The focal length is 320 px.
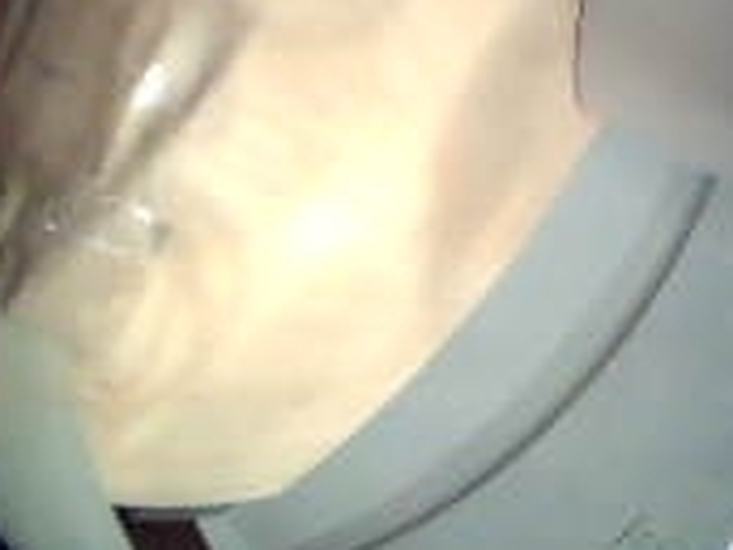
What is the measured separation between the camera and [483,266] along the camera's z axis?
0.25m

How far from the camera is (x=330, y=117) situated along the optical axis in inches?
3.68

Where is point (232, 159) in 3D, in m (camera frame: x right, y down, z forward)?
(-0.041, -0.031, 0.088)

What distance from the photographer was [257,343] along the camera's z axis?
158 millimetres

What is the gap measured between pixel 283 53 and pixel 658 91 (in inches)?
7.33

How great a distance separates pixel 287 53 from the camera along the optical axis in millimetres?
72

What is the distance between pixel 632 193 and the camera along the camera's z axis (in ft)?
1.75

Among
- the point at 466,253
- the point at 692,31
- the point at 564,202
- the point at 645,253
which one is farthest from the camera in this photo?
the point at 564,202

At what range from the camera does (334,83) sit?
8.5 centimetres

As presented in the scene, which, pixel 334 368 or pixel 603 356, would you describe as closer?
pixel 334 368

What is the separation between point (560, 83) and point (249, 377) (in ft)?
0.81

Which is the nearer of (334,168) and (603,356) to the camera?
(334,168)

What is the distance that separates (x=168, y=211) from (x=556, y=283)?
71.5 centimetres

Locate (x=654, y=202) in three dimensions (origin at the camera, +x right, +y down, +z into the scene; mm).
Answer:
(597, -93, 506)

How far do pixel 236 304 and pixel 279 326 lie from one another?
0.03m

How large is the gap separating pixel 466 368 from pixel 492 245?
583 millimetres

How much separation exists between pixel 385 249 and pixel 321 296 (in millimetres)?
37

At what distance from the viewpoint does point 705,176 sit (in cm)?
42.8

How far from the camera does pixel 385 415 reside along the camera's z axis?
2.813 ft

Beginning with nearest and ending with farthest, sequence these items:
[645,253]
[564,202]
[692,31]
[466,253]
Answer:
1. [692,31]
2. [466,253]
3. [645,253]
4. [564,202]

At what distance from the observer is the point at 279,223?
0.375 feet

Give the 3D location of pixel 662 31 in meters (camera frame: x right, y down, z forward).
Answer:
(0.146, -0.102, 0.081)

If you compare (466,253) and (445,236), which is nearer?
(445,236)
